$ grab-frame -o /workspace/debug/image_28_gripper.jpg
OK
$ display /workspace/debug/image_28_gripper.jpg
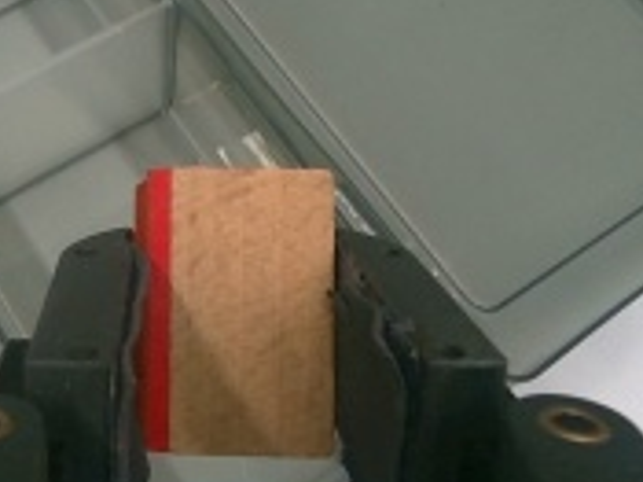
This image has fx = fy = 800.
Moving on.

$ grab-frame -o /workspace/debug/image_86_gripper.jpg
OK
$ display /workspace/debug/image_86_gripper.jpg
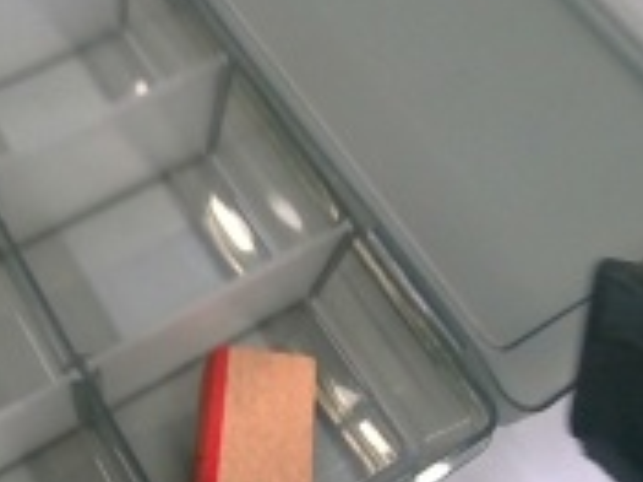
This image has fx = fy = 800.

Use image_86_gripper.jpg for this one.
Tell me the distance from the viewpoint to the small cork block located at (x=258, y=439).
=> 171 mm
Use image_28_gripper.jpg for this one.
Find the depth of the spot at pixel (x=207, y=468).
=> 169 mm
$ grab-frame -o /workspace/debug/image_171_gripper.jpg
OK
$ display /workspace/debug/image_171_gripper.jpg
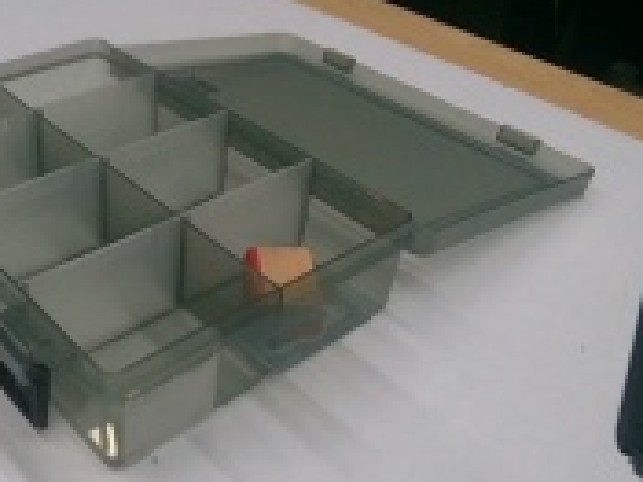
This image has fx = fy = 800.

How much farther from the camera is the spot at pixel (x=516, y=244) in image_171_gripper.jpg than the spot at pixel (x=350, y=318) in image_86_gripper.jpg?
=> 155 mm
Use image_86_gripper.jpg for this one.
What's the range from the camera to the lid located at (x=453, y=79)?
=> 241 mm
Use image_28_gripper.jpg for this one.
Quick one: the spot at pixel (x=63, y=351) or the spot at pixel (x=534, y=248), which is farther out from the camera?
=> The spot at pixel (x=534, y=248)
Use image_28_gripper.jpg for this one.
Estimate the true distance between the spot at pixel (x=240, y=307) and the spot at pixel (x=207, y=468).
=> 97 mm
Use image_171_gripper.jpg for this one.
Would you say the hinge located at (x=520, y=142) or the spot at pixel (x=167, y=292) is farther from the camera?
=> The hinge located at (x=520, y=142)
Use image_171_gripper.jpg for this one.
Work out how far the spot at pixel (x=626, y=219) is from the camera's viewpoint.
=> 385 mm
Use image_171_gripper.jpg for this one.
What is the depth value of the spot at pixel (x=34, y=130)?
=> 317 mm
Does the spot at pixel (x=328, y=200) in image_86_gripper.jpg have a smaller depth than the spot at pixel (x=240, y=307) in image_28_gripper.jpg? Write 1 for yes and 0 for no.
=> 0
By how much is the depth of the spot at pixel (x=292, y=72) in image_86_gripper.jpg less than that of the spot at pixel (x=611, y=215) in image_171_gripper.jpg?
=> 161 mm
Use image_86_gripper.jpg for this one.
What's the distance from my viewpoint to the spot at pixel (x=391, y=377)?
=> 200 mm
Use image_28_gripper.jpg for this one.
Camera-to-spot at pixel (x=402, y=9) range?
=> 216 mm
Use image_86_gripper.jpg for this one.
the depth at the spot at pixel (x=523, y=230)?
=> 222 mm
